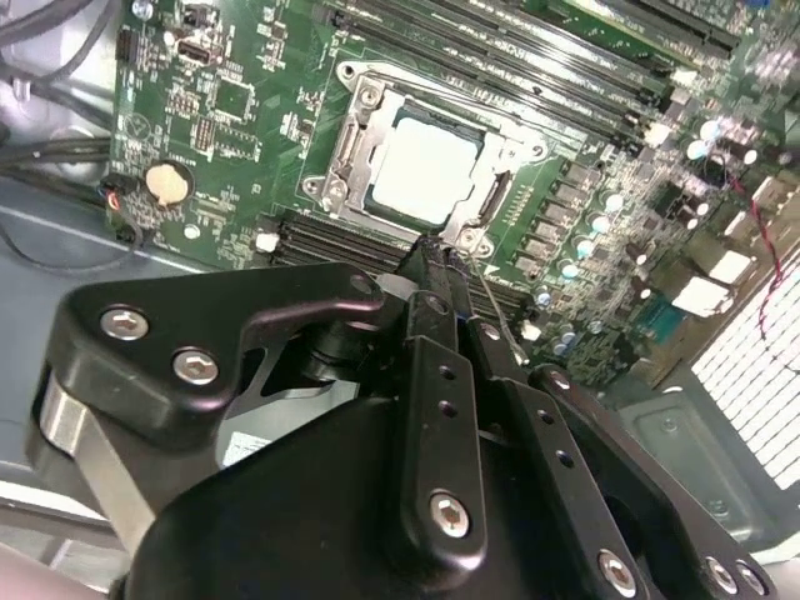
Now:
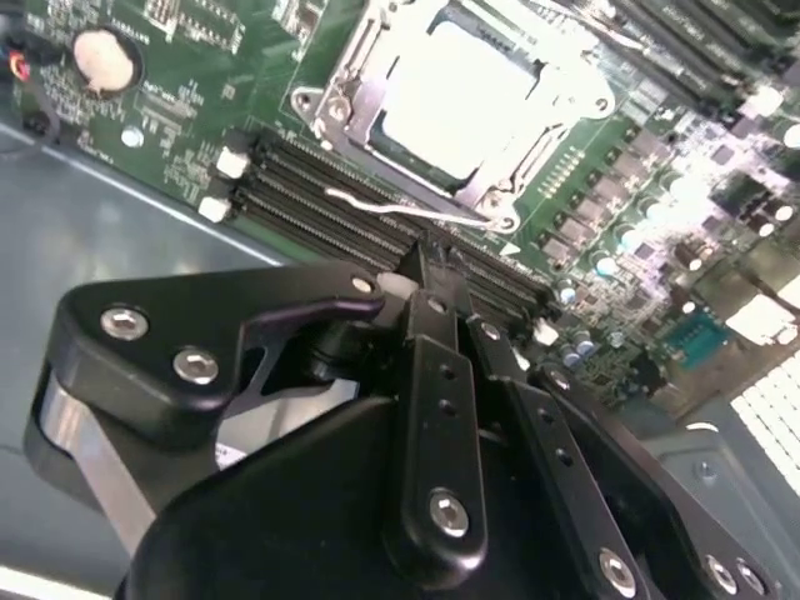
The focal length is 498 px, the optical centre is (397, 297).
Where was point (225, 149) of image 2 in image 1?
[260, 231]
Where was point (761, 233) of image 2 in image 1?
[689, 226]
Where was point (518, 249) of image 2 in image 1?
[497, 268]
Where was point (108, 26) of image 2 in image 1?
[167, 160]
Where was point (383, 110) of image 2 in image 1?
[371, 184]
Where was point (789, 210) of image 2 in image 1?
[706, 206]
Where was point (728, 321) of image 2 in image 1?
[674, 302]
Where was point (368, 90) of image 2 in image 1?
[357, 172]
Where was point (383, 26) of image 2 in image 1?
[360, 127]
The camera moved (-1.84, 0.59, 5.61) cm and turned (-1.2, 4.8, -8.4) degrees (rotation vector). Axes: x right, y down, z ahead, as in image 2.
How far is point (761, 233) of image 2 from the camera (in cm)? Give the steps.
Match in image 1: (689, 226)
Lens distortion: small
With the camera's turn undone = (689, 226) rotated by (1.2, -4.8, 8.4) degrees = (644, 257)
Shift in x = 644 - 761 = -117 px
Pixels from centre = 644 - 397 = 247 px
Depth = (focal length * move right - pixels from centre * move ahead) / shift = (498 * (-1.84) - 247 * 5.61) / (-117) = (-916.32 - 1385.67) / (-117) = -2301.99 / (-117) = 19.7 cm
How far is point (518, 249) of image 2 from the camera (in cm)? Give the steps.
Match in image 1: (497, 268)
Lens distortion: small
With the camera's turn undone = (497, 268) rotated by (1.2, -4.8, 8.4) degrees = (458, 270)
Shift in x = 458 - 518 = -60 px
Pixels from centre = 458 - 397 = 61 px
Depth = (focal length * move right - pixels from centre * move ahead) / shift = (498 * (-1.84) - 61 * 5.61) / (-60) = (-916.32 - 342.21) / (-60) = -1258.53 / (-60) = 21.0 cm
